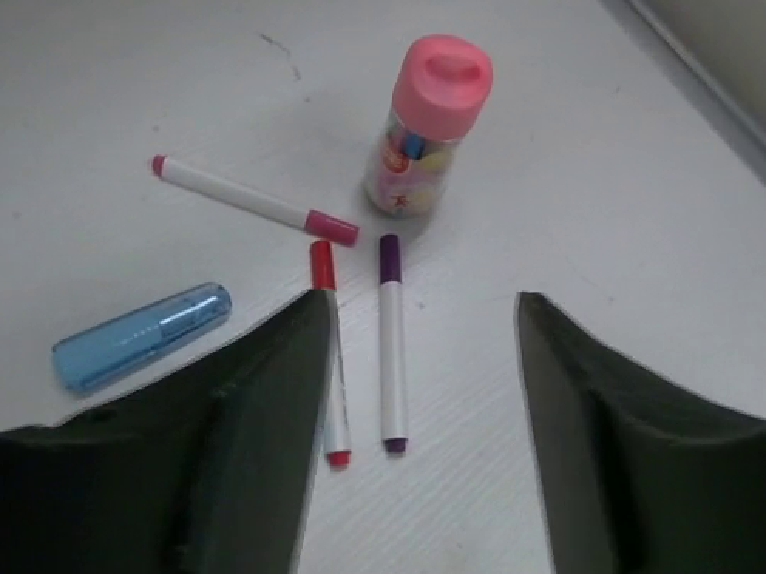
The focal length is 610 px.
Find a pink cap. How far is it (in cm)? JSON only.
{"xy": [444, 85], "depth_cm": 26.7}
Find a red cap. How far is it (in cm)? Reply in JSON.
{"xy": [323, 270], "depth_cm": 33.9}
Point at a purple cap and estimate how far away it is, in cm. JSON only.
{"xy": [388, 243], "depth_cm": 35.6}
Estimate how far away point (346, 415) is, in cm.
31.4
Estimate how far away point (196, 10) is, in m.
0.400
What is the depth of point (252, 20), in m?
0.407
